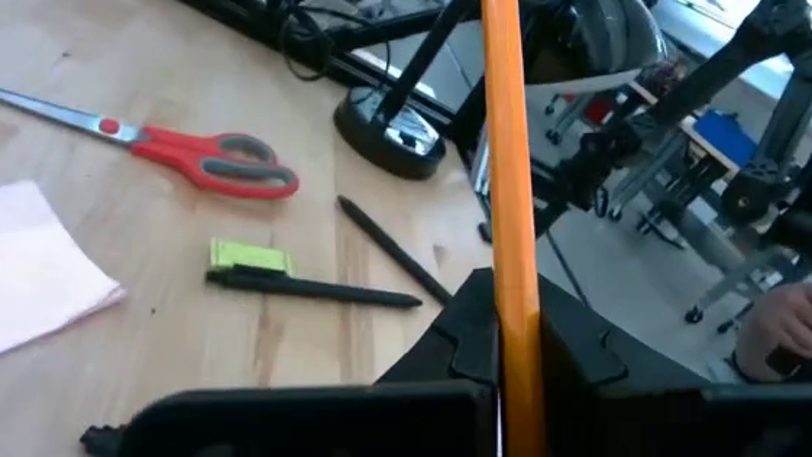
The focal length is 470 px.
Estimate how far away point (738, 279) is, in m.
3.11
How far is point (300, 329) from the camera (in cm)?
26.5
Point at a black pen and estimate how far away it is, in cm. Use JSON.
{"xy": [248, 278], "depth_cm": 26.2}
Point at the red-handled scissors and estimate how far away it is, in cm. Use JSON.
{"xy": [219, 169], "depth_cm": 30.6}
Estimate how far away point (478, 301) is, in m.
0.09
